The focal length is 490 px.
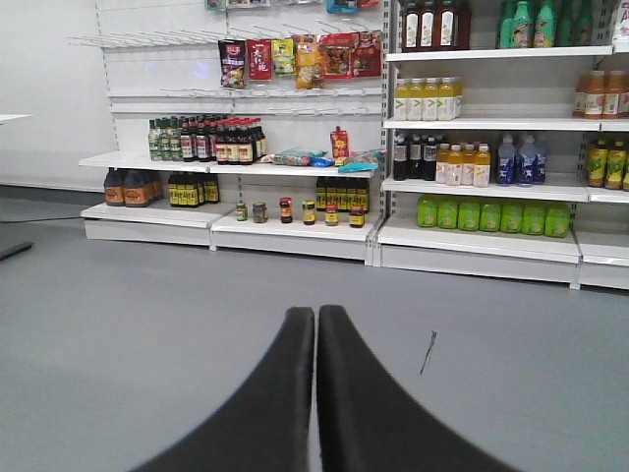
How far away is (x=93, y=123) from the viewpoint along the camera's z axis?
3.161 m

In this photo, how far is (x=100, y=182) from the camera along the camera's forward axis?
3349 mm

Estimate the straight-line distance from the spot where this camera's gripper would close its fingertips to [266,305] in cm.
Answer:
198.4

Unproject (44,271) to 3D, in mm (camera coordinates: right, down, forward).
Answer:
(-1365, 252, 2491)

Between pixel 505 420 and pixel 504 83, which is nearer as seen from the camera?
pixel 505 420

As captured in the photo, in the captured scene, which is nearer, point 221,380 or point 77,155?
point 221,380

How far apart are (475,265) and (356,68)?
1132 mm

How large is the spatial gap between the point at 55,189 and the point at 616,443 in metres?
3.554

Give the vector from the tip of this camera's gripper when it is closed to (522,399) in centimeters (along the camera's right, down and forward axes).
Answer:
(62.3, 50.0, 134.6)

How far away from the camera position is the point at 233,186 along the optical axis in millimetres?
2950

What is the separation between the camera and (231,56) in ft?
8.618

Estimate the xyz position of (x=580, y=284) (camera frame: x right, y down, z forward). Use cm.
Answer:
(115.1, 27.0, 212.0)

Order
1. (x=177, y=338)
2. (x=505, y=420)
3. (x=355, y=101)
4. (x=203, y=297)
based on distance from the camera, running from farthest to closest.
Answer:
(x=355, y=101) → (x=203, y=297) → (x=177, y=338) → (x=505, y=420)

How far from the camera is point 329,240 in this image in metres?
2.426

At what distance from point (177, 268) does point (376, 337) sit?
1154 millimetres

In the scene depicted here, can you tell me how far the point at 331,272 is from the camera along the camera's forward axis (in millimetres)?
2347

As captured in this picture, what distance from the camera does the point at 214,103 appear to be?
111.33 inches

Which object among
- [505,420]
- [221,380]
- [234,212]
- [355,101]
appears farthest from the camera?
[234,212]

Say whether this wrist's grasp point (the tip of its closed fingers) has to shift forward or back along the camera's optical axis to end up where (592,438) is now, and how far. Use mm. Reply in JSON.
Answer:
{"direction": "forward", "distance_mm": 1191}

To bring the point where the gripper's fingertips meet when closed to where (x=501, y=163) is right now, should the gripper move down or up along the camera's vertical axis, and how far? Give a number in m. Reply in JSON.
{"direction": "up", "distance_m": 0.290}

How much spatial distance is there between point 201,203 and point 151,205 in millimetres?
330

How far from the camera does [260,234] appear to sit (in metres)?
2.541

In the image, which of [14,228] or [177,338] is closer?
[177,338]

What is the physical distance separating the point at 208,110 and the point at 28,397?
180.2 cm

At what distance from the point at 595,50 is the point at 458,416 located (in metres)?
1.471

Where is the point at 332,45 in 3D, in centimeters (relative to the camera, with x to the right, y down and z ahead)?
(9.6, -89.5, 247.0)

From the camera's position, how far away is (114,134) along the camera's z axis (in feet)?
10.306
